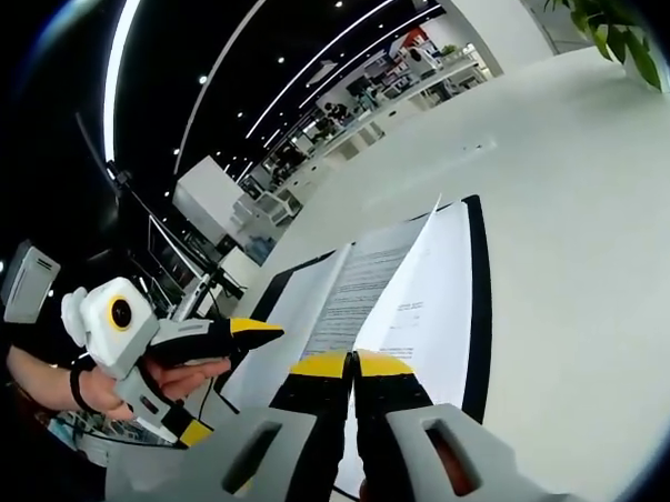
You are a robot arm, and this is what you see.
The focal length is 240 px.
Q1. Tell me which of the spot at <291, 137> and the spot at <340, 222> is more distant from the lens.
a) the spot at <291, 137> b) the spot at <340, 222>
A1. a

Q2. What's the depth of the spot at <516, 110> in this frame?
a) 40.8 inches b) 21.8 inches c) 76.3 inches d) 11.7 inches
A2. d

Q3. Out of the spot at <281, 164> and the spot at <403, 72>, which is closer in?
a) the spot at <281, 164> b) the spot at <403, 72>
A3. b

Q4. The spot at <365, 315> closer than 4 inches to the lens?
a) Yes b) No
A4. b

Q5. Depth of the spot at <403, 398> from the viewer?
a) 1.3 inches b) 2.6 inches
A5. b

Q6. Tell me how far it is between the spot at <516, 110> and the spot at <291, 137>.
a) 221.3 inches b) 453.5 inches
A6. a

